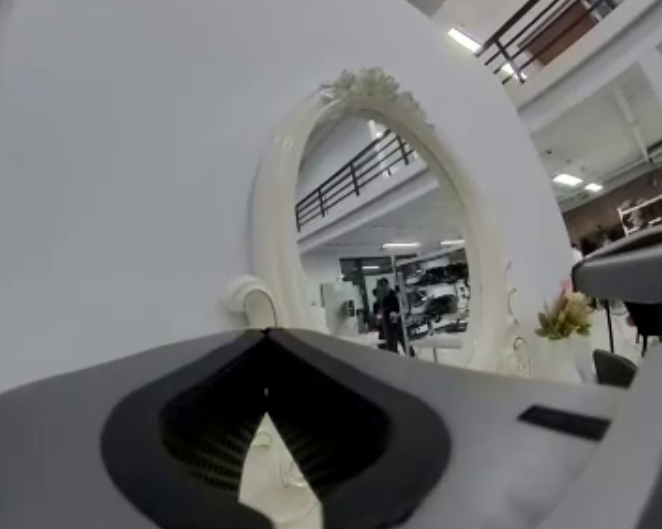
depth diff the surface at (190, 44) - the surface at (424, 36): -0.529 m.
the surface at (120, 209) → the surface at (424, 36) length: 1.242 m.
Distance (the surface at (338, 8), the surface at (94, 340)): 1.034 m.
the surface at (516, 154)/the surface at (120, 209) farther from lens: The surface at (516, 154).
